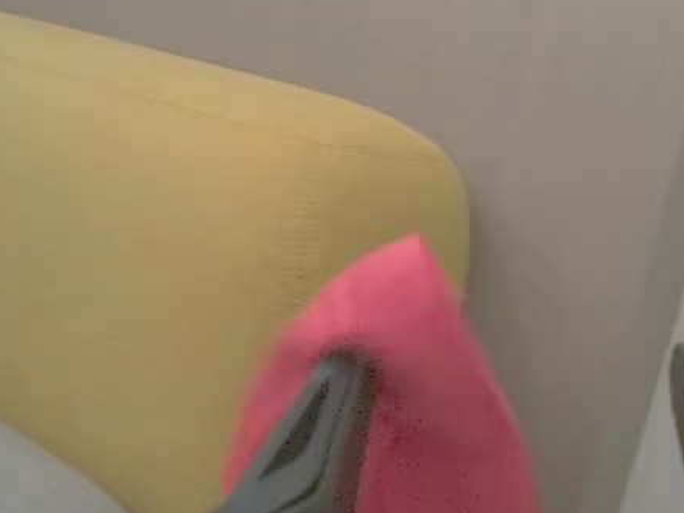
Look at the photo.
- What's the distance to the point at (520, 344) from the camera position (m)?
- About 0.793 m.
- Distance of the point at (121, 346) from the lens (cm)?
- About 66.4 cm.
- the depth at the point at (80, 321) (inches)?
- About 27.0 in.
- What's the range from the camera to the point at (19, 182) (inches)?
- About 28.4 in.
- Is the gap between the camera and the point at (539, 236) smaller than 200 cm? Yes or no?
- Yes.
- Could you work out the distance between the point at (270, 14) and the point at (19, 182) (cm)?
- About 36.9 cm.
